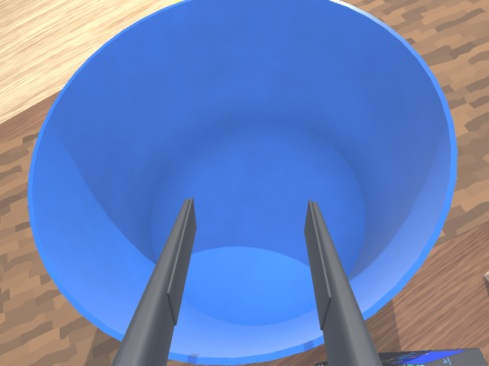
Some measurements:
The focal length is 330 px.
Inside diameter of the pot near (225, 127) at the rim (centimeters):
21.8
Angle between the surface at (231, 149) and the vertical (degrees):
90
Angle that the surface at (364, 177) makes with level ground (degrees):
75
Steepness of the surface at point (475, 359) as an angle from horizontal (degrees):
18
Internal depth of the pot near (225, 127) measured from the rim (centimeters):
12.8
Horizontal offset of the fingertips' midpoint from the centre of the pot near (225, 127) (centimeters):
6.2
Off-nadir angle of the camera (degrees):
26
